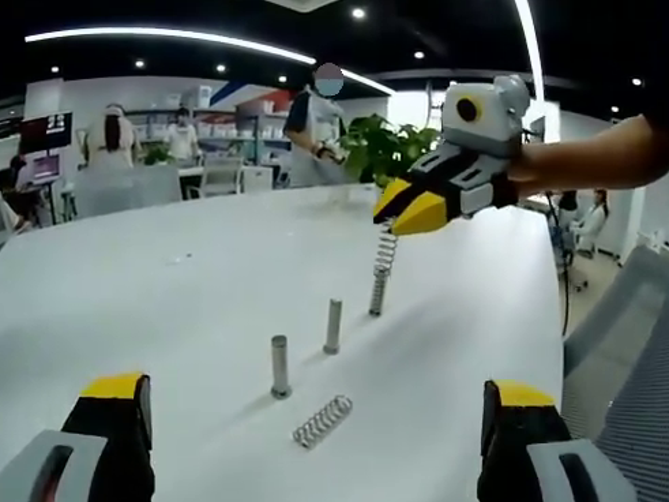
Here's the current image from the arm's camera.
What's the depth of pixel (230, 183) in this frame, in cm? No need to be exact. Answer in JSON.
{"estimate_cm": 292}
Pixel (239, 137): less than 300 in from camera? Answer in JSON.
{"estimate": true}
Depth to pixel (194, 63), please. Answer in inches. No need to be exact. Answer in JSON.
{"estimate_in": 153}
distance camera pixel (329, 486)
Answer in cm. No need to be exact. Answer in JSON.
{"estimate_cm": 14}
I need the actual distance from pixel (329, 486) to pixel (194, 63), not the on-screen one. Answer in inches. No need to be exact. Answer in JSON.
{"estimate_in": 224}
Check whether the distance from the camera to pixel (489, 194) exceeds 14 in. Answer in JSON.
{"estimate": false}
